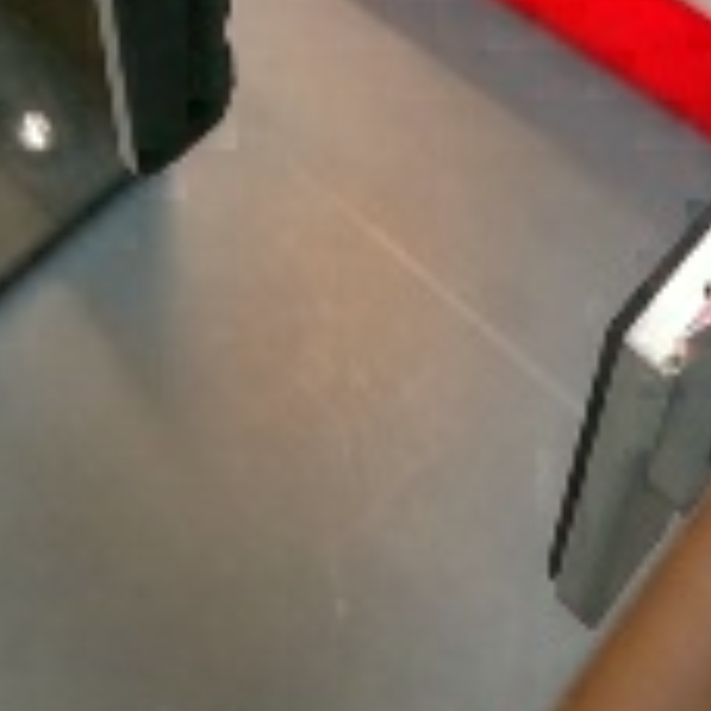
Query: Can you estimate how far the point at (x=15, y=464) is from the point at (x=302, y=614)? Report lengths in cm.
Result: ~8.0 centimeters
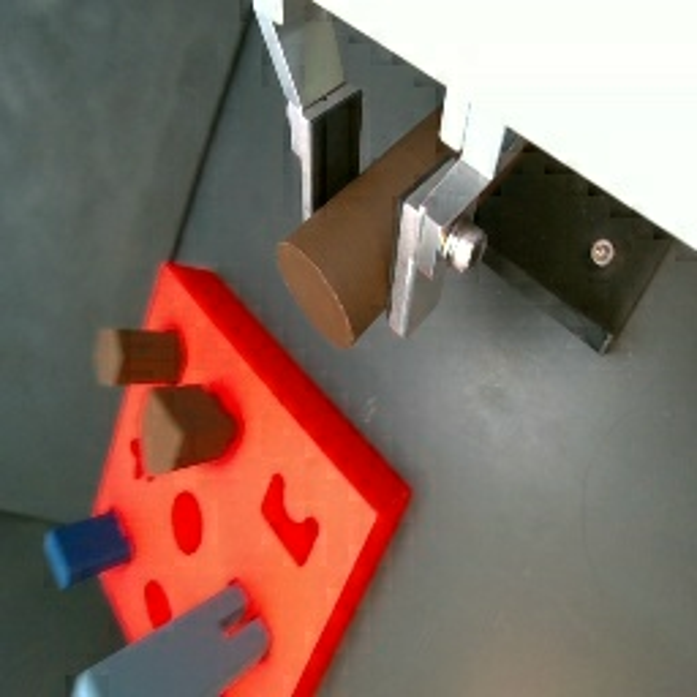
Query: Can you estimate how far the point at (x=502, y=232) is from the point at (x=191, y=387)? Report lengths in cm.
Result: ~21.2 centimeters
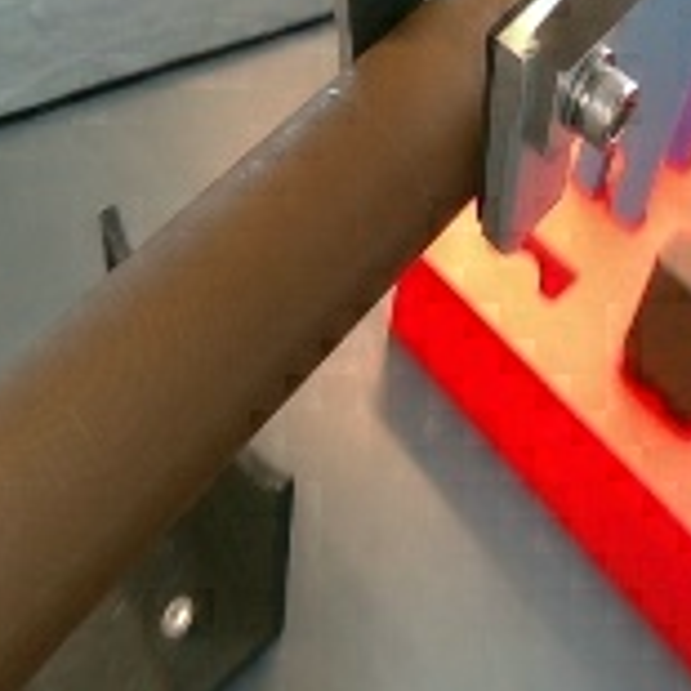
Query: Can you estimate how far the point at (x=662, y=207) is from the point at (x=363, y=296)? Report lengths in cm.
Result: ~30.2 centimeters
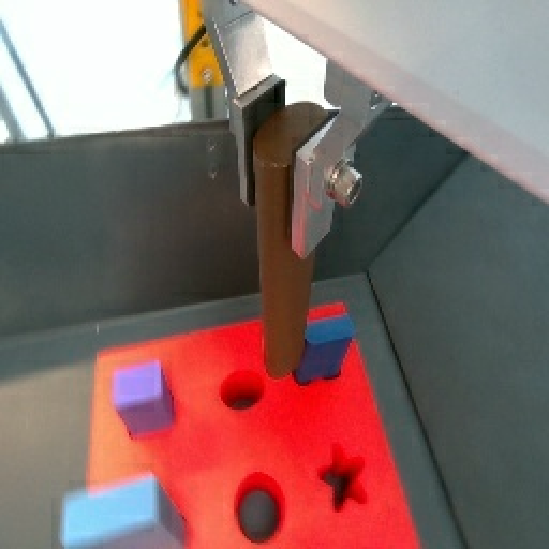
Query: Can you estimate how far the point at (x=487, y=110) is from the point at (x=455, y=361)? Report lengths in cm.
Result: ~30.1 centimeters
